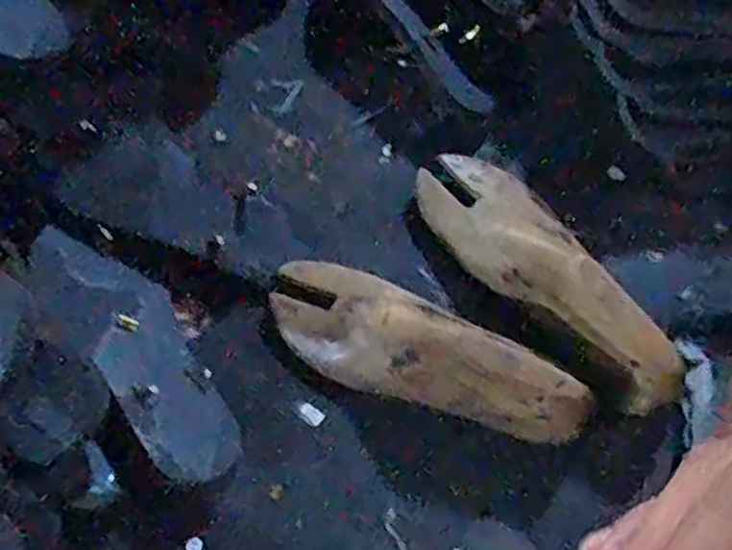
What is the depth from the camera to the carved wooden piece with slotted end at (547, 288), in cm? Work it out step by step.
Edge pixels: (438, 157), (679, 399)
Physical span across the view: about 24.0 cm
Span in the image = sqrt((679 - 438)^2 + (399 - 157)^2) = 342 px
Focal length: about 720 px
Distance from the camera = focal length * physical span / span in the image = 720 * 24.0 / 342 = 50.5 cm
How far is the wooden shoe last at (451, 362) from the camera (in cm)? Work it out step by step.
Edge pixels: (268, 294), (578, 434)
Physical span across the view: about 23.5 cm
Span in the image = sqrt((578 - 268)^2 + (434 - 294)^2) = 340 px
Distance from the camera = focal length * physical span / span in the image = 720 * 23.5 / 340 = 49.8 cm
